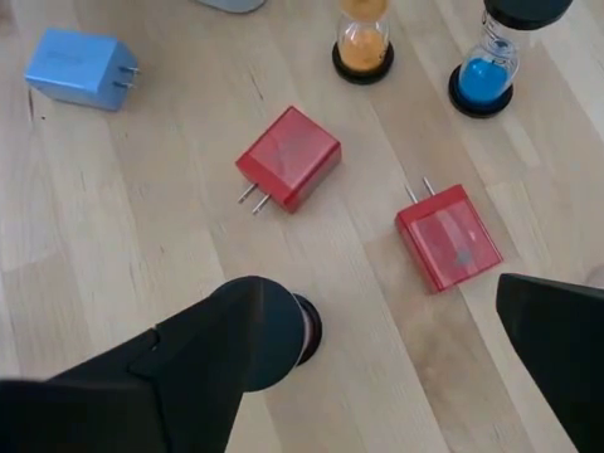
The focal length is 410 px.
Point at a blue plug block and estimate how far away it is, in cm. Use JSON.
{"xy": [72, 63], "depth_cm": 28.5}
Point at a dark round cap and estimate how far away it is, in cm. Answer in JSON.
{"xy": [286, 330], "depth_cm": 16.8}
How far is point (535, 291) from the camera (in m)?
0.090
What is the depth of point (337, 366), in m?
0.257
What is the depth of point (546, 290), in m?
0.086
